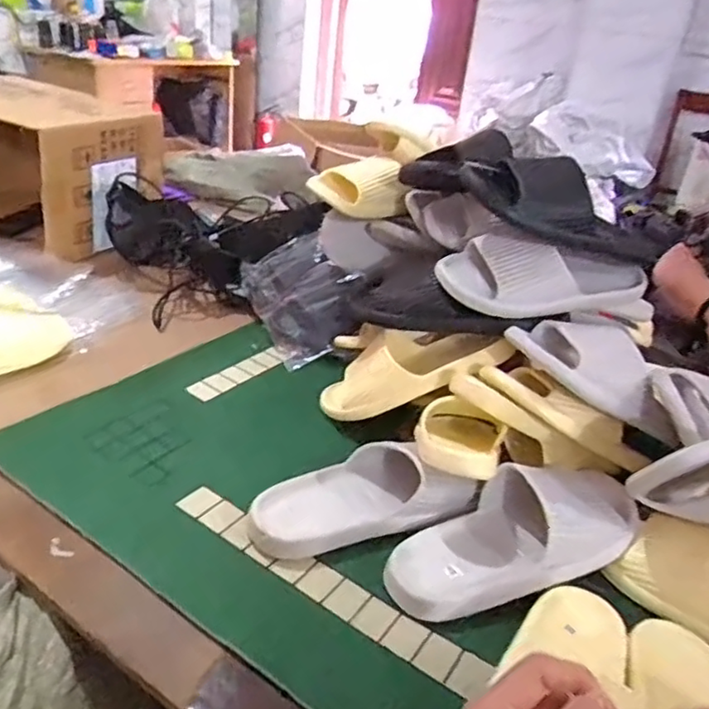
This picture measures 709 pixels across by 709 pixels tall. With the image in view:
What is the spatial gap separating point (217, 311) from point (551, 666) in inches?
32.68

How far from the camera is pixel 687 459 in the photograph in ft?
1.937

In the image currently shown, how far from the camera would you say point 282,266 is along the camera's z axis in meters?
1.048

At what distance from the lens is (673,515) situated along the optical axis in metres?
0.649

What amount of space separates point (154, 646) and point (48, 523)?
0.562ft

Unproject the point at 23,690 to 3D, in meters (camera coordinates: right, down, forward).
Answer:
(-0.251, 0.255, 0.496)

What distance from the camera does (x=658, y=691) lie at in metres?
0.531

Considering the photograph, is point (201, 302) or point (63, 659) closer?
point (63, 659)

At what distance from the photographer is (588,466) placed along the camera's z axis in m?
0.744

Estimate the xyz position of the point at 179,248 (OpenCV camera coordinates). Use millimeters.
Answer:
(-304, -185, 1133)

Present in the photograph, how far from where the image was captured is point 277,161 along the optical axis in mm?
1598

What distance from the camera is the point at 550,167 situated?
0.728 m

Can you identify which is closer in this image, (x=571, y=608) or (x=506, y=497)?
(x=571, y=608)

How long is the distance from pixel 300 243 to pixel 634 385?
1.880 feet

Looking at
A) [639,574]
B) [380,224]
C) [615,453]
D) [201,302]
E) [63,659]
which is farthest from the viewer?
[201,302]

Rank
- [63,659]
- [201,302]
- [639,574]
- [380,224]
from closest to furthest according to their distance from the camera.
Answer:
[63,659], [639,574], [380,224], [201,302]

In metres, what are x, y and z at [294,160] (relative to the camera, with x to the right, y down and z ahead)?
(-0.148, -0.479, 1.612)

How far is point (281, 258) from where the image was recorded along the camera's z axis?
3.473ft

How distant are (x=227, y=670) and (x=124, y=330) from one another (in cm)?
57.7

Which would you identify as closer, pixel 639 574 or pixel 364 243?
pixel 639 574

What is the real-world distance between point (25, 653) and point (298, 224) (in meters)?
0.734

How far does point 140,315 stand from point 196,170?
733mm

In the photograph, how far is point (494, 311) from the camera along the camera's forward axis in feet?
2.442
